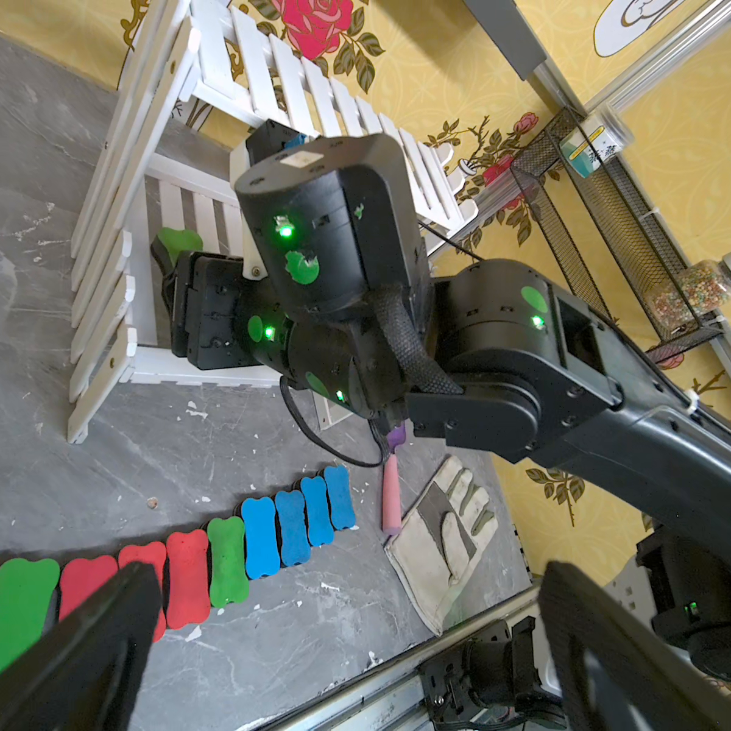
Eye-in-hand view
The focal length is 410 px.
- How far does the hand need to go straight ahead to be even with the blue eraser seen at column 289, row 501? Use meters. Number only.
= 0.28
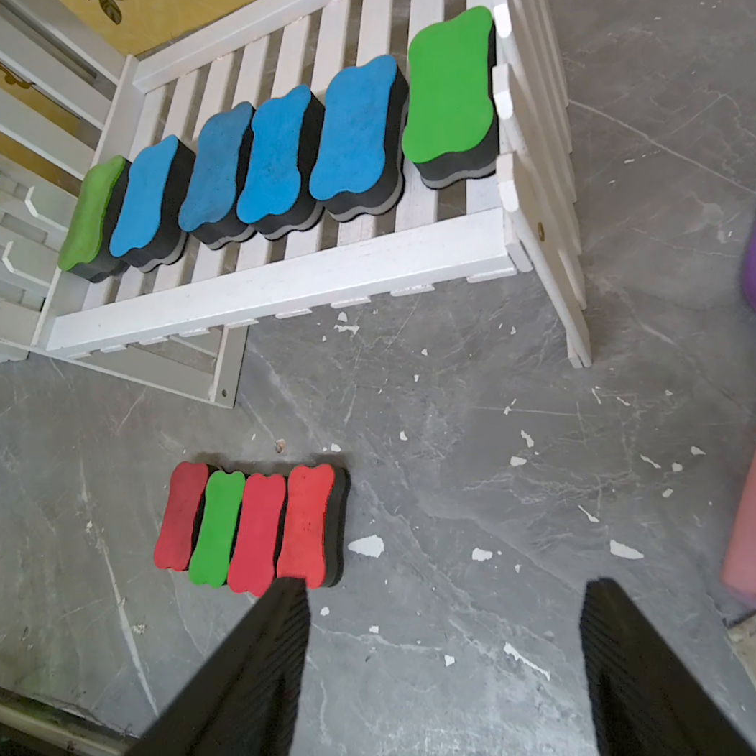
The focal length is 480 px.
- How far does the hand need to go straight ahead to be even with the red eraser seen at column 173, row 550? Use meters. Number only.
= 0.18
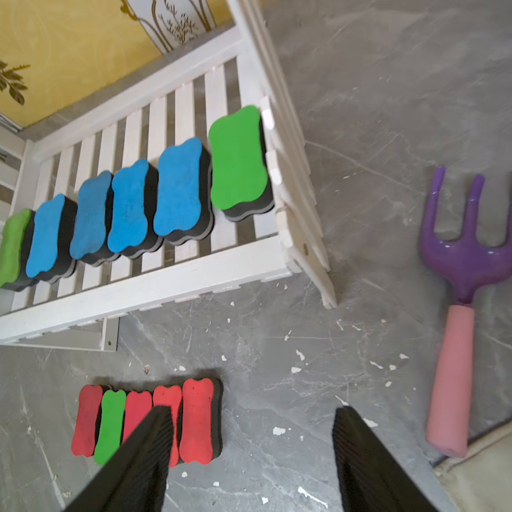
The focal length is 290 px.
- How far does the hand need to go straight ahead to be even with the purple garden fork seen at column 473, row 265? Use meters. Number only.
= 0.15
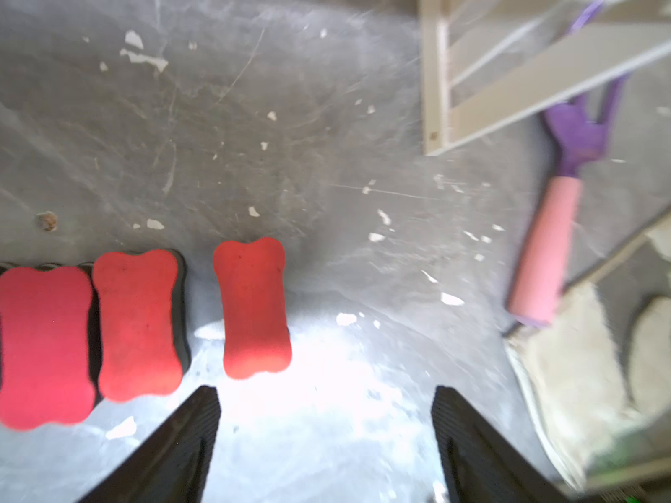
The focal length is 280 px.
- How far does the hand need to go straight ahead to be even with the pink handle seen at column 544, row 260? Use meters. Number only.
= 0.11
